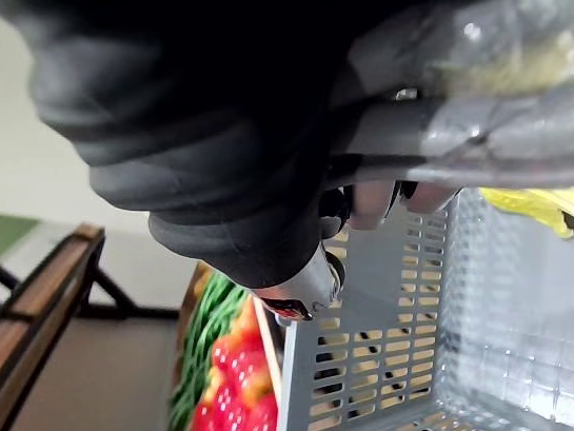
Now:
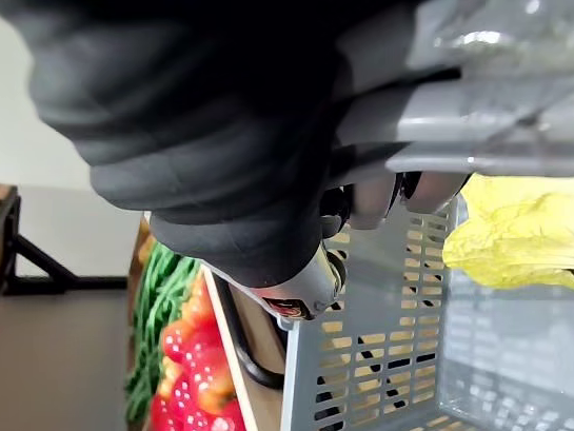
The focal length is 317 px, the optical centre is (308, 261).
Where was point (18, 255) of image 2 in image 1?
[94, 283]
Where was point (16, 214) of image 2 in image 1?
[100, 250]
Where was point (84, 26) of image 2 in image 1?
on the gripper
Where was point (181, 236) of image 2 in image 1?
on the gripper
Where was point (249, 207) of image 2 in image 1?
on the gripper
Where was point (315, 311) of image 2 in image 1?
on the gripper
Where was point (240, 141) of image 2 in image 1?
on the gripper
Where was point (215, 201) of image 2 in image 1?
on the gripper
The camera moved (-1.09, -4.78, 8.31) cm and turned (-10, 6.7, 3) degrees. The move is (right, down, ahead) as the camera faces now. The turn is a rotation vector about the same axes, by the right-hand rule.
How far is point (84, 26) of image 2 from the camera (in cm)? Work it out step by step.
In image 1: it moves with the camera, so can't triangulate
Depth by eye: about 4.2 cm
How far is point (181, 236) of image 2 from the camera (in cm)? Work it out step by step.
In image 1: it moves with the camera, so can't triangulate
Depth by eye: about 7.6 cm
